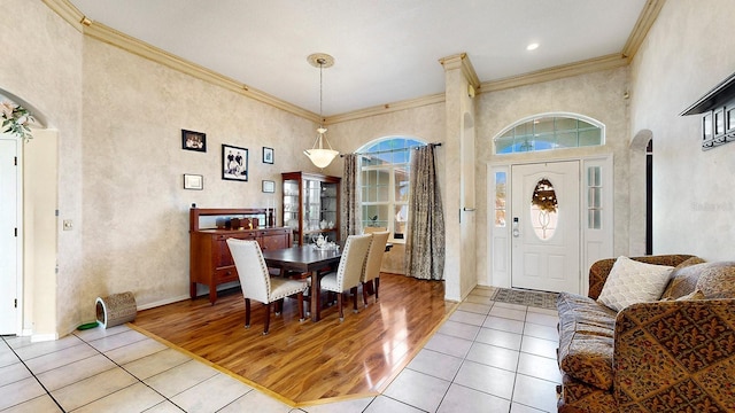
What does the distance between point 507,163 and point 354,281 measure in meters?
2.99

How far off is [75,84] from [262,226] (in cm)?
277

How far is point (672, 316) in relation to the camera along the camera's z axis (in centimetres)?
129

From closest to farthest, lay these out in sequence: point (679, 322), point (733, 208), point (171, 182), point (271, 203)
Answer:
point (679, 322) → point (733, 208) → point (171, 182) → point (271, 203)

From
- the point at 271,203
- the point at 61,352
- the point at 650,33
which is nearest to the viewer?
the point at 61,352

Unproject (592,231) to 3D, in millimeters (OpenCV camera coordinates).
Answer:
(3084, 339, 4117)

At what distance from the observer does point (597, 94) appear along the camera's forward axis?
403 centimetres

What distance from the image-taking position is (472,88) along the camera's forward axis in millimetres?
4457

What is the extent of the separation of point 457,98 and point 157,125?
12.6 feet

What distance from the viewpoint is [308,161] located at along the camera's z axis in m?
6.13

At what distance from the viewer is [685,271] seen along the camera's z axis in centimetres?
197

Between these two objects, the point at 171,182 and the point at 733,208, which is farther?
the point at 171,182

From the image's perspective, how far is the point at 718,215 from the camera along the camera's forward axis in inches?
76.5

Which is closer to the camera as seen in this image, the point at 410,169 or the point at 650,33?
the point at 650,33

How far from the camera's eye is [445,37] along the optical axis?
3439 millimetres

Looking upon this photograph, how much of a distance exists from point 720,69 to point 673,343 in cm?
180

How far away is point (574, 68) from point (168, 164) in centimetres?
558

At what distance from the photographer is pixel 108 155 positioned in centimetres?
338

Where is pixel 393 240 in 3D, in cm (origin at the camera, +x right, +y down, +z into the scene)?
(50, 66, 582)

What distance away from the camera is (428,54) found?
384cm

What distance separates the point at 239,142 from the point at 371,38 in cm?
261

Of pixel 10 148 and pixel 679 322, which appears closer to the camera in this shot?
pixel 679 322

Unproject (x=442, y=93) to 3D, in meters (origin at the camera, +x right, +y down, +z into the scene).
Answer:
(1.28, -1.93, 5.11)
